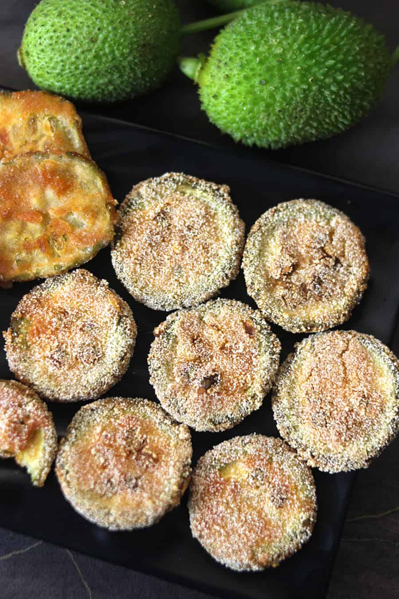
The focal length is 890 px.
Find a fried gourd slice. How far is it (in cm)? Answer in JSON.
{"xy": [123, 463], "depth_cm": 34.5}
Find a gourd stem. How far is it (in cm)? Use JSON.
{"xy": [209, 22], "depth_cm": 38.8}
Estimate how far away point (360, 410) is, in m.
0.35
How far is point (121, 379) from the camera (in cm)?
36.2
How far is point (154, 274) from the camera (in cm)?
36.5
